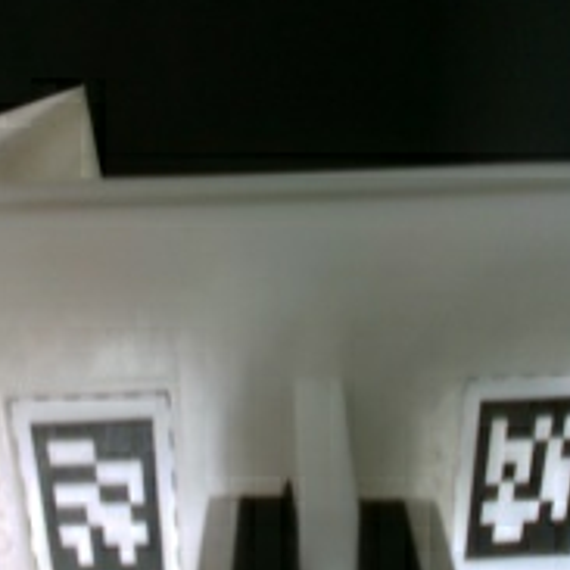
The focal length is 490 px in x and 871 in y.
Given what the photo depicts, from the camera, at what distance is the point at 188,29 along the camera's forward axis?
0.137m

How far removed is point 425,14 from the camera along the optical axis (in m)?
0.136

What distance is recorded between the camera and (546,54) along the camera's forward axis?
0.139m

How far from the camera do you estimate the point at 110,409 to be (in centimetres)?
8.0

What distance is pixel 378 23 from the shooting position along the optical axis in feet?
0.449

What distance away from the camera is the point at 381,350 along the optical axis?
7.8cm

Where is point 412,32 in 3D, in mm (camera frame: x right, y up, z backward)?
(36, 40, -137)

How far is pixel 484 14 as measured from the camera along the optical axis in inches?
5.37

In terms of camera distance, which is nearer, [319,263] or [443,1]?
[319,263]

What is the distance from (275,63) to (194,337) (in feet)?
0.244

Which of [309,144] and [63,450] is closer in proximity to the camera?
[63,450]

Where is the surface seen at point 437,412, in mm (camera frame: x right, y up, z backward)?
(25, -12, -81)

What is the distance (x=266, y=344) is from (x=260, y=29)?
0.075 m

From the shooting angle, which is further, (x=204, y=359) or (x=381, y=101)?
(x=381, y=101)

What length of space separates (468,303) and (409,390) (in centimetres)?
1.2

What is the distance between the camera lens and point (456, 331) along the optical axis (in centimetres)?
7.8

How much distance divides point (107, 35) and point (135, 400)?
0.262ft

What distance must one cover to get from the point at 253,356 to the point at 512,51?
101 millimetres

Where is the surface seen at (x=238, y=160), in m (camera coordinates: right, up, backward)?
(-0.014, 0.021, -0.145)

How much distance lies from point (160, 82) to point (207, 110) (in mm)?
14

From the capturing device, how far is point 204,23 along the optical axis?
13.6 cm
